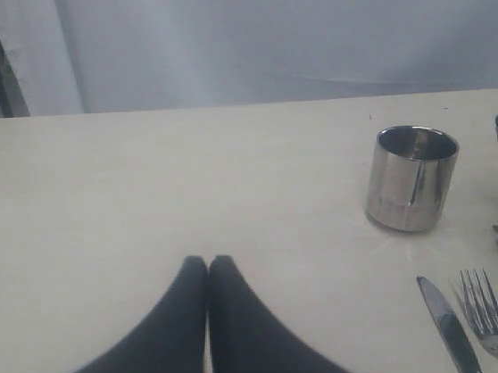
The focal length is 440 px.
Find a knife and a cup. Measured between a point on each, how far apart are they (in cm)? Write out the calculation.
Knife: pixel (447, 323), depth ≈ 32.0 cm
Cup: pixel (405, 147), depth ≈ 42.7 cm
Offset in the image plane ≈ 13.6 cm
Depth offset = 42.7 − 32.0 = 10.7 cm
Distance = √(offset in the image plane² + depth offset²) = √(13.6² + 10.7²) = 17.3 cm
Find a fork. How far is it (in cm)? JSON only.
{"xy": [478, 299], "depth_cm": 33.6}
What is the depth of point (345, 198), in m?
0.46
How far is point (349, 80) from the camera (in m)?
0.86
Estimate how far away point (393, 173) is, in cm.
38.5
